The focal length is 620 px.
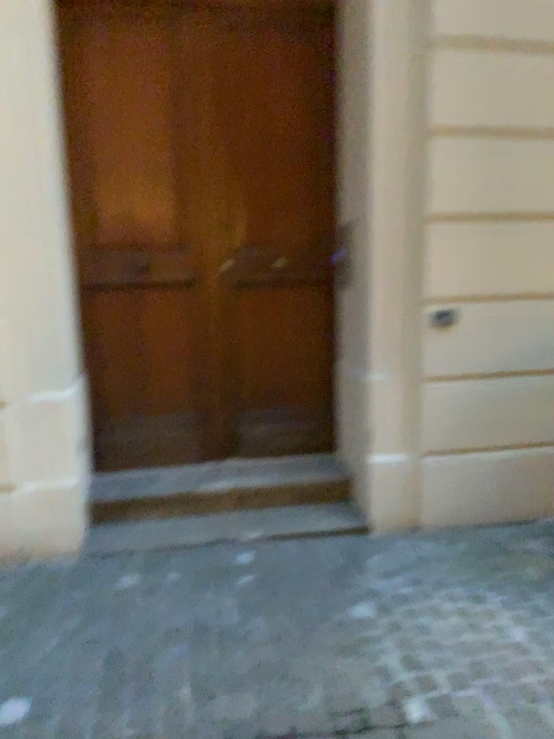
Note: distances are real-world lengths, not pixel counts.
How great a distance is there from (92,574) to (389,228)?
6.66ft

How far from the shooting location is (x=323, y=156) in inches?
131

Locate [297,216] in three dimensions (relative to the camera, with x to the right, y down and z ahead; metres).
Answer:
(0.12, -0.79, 3.36)

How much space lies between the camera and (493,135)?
284cm

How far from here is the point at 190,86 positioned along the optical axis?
314 centimetres

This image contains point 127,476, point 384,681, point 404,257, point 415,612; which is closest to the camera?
point 384,681

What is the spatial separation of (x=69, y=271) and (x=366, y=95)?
156cm

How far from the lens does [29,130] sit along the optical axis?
254 cm

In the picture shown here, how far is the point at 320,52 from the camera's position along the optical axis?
128 inches

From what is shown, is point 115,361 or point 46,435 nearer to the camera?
point 46,435

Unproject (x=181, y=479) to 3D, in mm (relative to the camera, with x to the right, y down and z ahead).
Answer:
(-488, 612, 3211)

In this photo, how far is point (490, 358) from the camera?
3025mm

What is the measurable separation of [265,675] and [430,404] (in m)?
1.53

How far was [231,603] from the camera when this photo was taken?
2404mm

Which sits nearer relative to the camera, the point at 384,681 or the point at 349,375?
the point at 384,681

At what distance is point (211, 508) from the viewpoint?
10.4ft

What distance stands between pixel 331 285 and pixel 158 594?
1.84 m

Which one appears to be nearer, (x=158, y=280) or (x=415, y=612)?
(x=415, y=612)

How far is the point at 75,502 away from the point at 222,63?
2.28m

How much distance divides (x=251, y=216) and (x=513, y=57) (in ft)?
4.73

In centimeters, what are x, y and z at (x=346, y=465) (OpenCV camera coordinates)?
(38, 56, 337)

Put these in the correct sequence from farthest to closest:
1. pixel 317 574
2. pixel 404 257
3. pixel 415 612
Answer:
1. pixel 404 257
2. pixel 317 574
3. pixel 415 612

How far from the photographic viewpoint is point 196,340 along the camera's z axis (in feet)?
11.0
